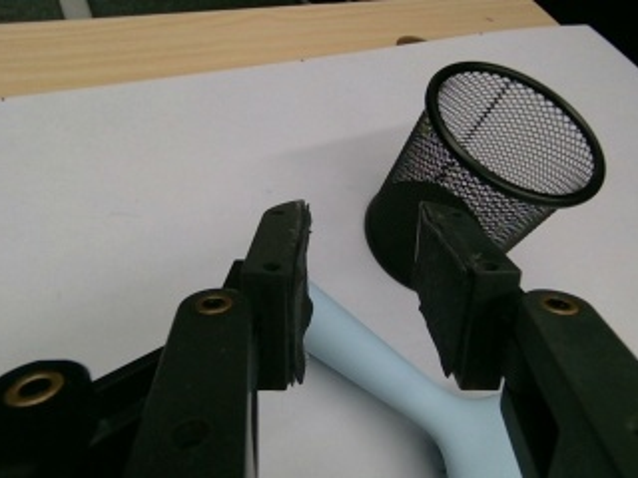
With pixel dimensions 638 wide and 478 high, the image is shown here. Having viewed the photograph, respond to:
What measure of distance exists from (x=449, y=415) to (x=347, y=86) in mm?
250

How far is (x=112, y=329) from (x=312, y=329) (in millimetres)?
93

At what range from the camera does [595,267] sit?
297 millimetres

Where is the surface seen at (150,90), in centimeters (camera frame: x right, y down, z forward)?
(-11.1, -9.8, 28.9)

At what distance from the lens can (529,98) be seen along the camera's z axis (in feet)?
0.734

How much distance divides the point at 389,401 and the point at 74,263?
165 millimetres

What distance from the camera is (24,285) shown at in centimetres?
20.5

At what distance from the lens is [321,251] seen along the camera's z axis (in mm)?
253

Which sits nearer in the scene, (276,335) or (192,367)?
(192,367)

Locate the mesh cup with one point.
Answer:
(501, 164)

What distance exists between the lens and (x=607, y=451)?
0.046 m

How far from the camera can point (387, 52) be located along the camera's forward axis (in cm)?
37.2

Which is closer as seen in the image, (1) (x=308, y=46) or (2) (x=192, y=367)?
(2) (x=192, y=367)

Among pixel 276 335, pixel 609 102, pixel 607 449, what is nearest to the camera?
pixel 607 449

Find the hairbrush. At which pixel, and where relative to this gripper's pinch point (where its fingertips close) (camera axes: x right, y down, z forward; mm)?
[381, 363], offset (14, 54, 83)

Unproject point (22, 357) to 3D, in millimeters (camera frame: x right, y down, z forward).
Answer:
(-127, 51, 190)

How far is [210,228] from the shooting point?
244 millimetres

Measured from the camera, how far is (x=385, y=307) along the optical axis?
0.243 meters
